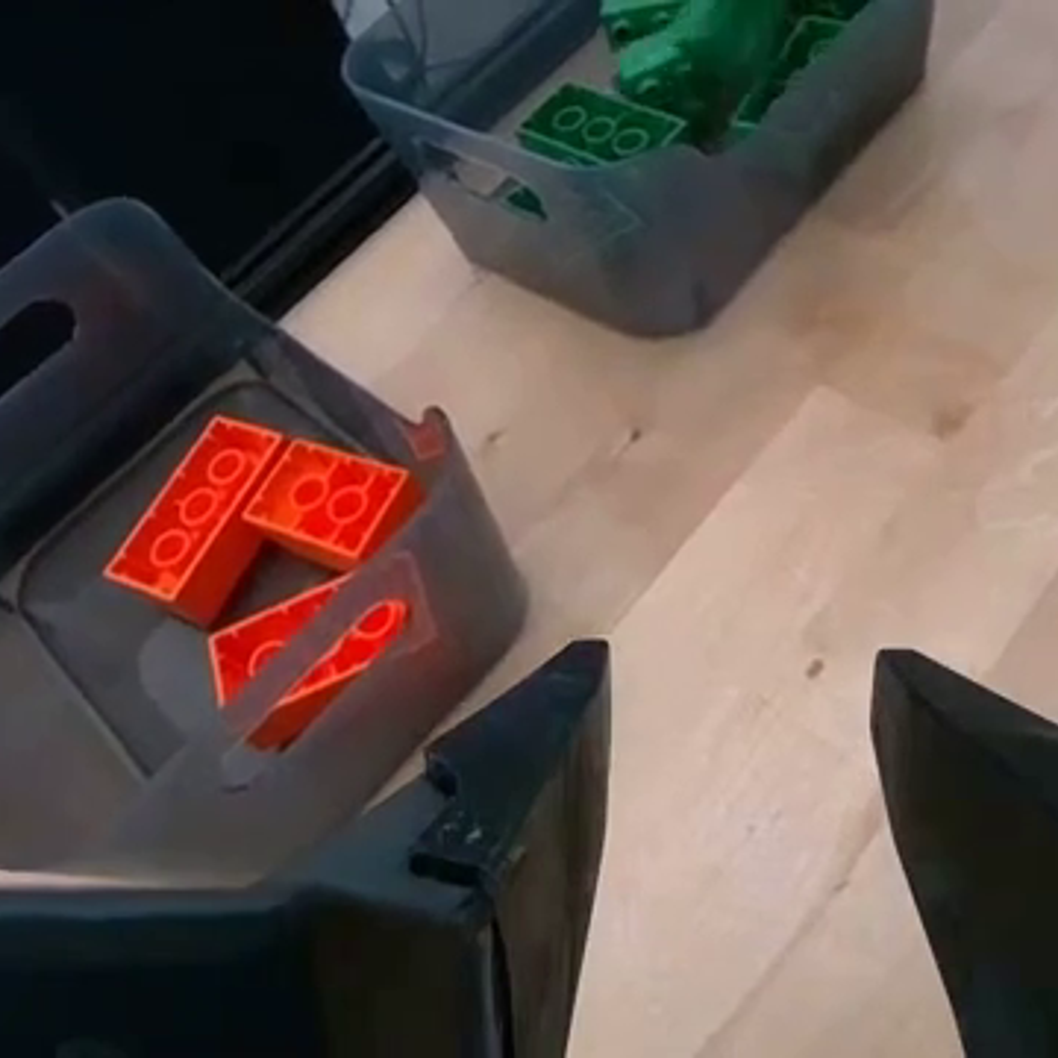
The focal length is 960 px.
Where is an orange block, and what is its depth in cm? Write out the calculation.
Location: (189, 548)
Opposite edges: (156, 598), (269, 430)
Span in pixels = sqrt((269 - 156)**2 + (598 - 430)**2) = 202 px
True span ~ 6.3 cm
Distance = focal length * true span / span in pixels = 960 * 6.3 / 202 = 29.9 cm
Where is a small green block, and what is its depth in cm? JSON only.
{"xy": [589, 127], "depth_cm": 35.4}
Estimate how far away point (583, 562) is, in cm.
29.4
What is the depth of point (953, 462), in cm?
28.2
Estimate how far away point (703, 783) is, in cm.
25.2
